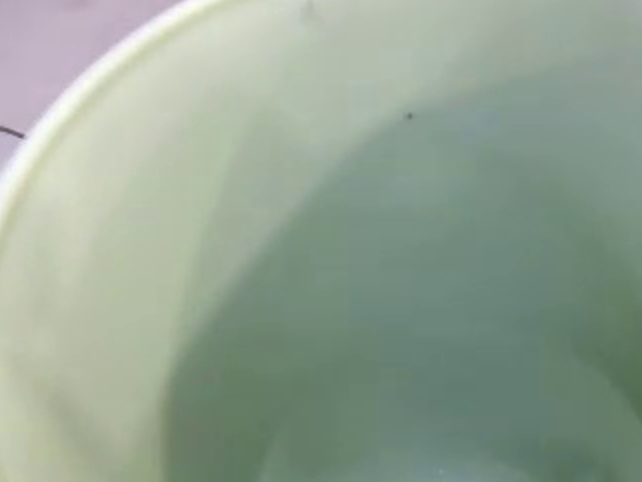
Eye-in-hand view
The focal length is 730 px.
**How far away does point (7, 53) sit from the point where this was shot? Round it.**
6 ft.

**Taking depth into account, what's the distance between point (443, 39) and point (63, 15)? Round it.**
7 ft.

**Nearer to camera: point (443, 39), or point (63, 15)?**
Point (443, 39).

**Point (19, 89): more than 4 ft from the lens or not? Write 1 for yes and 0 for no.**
1

